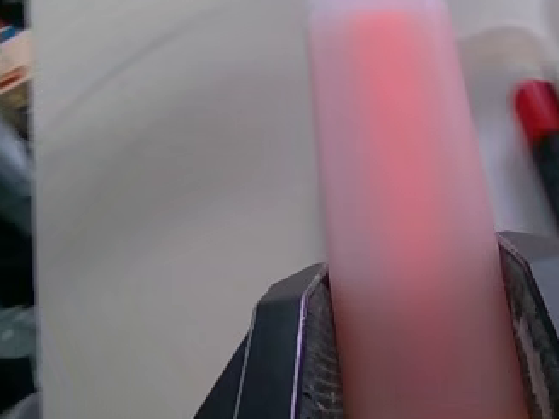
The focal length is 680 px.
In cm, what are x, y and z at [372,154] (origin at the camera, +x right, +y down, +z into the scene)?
(1.5, -0.9, 10.5)

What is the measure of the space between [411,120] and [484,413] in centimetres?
4.7

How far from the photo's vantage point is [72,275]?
0.282 metres

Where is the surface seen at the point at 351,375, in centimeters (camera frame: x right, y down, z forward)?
(1.0, 2.3, 9.0)

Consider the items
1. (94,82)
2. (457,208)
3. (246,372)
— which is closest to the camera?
(246,372)

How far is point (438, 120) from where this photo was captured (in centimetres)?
10.6

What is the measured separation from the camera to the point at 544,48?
0.265m

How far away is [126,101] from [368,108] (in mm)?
251

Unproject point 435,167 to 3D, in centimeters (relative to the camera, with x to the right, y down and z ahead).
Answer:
(2.4, -0.6, 10.2)

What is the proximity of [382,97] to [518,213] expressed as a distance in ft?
0.428

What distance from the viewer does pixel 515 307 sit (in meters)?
0.085

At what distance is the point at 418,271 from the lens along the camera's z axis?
9.3 centimetres

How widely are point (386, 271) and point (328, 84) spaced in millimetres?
37

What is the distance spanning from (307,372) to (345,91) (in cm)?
5.5

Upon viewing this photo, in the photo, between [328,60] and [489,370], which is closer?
[489,370]

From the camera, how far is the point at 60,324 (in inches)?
10.59

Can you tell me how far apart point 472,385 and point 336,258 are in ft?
0.089

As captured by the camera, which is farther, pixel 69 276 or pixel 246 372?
pixel 69 276

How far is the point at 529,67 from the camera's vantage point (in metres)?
0.260

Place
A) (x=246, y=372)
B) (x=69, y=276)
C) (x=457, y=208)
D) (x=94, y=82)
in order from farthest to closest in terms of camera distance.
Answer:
(x=94, y=82) → (x=69, y=276) → (x=457, y=208) → (x=246, y=372)

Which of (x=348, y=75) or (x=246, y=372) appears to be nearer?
(x=246, y=372)

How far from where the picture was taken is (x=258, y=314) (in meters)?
0.083

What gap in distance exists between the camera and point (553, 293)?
0.072m
